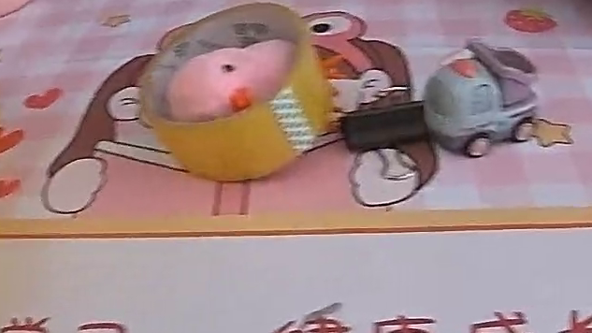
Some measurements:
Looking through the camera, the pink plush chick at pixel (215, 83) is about 31.4 cm away.
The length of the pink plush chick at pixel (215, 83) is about 5.9 cm.
